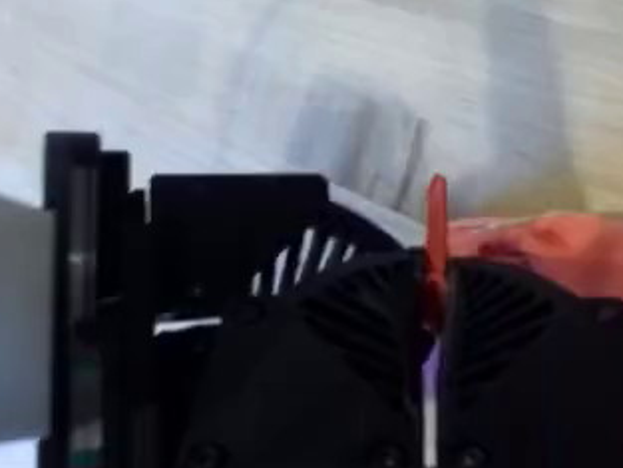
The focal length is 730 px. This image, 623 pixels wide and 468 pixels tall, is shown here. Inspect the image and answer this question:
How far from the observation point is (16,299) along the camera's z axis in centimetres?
17.6

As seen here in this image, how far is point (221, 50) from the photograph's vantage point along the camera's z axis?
414 millimetres

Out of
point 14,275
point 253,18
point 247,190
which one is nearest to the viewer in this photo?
point 14,275

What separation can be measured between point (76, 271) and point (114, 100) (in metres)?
0.295

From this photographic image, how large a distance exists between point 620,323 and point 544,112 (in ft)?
0.600

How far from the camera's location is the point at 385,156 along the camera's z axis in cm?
34.8

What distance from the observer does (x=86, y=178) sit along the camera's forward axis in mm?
197

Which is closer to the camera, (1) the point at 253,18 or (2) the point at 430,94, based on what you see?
(2) the point at 430,94

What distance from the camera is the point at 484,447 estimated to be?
0.113 m

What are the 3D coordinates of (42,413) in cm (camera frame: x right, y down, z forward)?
(-6.1, 4.1, 18.1)

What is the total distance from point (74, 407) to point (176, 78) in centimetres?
28.0

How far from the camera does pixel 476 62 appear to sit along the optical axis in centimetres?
31.9

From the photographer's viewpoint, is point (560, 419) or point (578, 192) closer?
point (560, 419)

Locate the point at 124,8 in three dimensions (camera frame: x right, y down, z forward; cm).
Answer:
(-11.3, -13.9, 46.3)

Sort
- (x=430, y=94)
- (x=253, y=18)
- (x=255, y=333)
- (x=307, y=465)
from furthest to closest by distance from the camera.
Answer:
(x=253, y=18), (x=430, y=94), (x=255, y=333), (x=307, y=465)

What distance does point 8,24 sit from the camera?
0.534m

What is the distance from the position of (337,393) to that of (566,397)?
0.129ft

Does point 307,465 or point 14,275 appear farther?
point 14,275

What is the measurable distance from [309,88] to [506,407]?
0.278m

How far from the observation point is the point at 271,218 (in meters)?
0.225

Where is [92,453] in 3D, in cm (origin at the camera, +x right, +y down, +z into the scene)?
(-5.1, 5.2, 18.8)

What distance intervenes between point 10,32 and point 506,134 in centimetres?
37.6

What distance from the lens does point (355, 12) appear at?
36.0 cm
